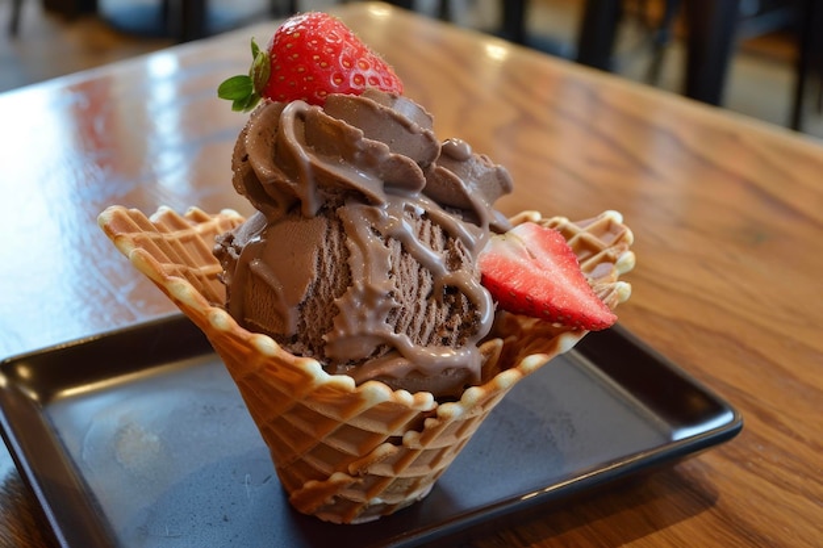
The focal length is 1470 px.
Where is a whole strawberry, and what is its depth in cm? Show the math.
Pixel: (309, 65)
Opposite edges: (220, 86), (379, 57)
Apparent size = sqrt((379 - 220)^2 + (86 - 57)^2) = 162 px
Physical size: about 4.2 cm
Distance from the camera = focal length * physical size / apparent size = 1470 * 4.2 / 162 = 38.1 cm
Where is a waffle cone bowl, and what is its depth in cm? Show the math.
Pixel: (335, 411)
Opposite edges: (107, 234), (568, 348)
Apparent size = sqrt((568 - 107)^2 + (348 - 234)^2) = 475 px
Physical size: about 12.1 cm
Distance from the camera = focal length * physical size / apparent size = 1470 * 12.1 / 475 = 37.4 cm
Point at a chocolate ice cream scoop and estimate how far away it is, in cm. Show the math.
Pixel: (363, 241)
Opposite edges: (279, 104), (458, 393)
Apparent size = sqrt((458 - 279)^2 + (393 - 104)^2) = 340 px
Physical size: about 8.7 cm
Distance from the camera = focal length * physical size / apparent size = 1470 * 8.7 / 340 = 37.6 cm
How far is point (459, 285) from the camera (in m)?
0.382
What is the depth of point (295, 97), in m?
0.387
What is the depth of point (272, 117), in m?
0.385
